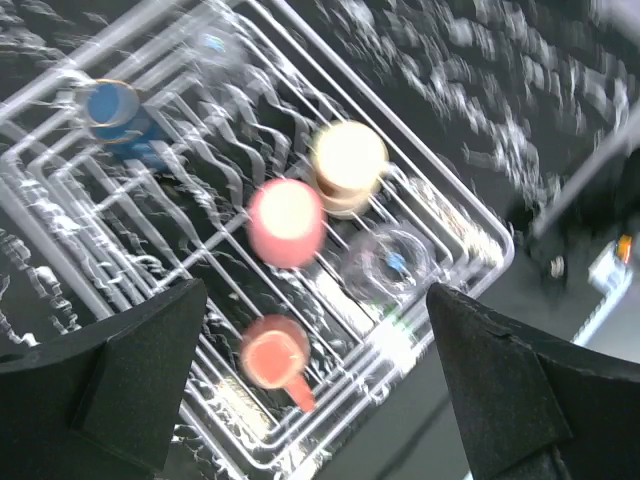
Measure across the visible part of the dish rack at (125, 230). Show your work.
Actual size ≈ 55.1 cm
Edge pixels: (73, 53), (393, 383)
Size in pixels = √((393 − 73)² + (383 − 53)²) = 460 px
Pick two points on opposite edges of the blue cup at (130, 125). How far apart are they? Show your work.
Actual size ≈ 5.2 cm
Edge pixels: (102, 144), (148, 113)
Size in pixels = √((148 − 102)² + (144 − 113)²) = 55 px
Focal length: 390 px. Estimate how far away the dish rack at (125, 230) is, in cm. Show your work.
Depth = focal length × actual size / size in pixels = 390 × 55.1 / 460 = 46.7 cm
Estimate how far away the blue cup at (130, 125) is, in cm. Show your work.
Depth = focal length × actual size / size in pixels = 390 × 5.2 / 55 = 36.9 cm
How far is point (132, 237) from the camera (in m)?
0.442
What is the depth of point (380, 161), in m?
0.359
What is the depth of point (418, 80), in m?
0.496
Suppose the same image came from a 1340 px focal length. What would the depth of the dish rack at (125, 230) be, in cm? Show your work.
Depth = focal length × actual size / size in pixels = 1340 × 55.1 / 460 = 160.5 cm
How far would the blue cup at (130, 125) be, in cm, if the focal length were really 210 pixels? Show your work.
Depth = focal length × actual size / size in pixels = 210 × 5.2 / 55 = 19.9 cm
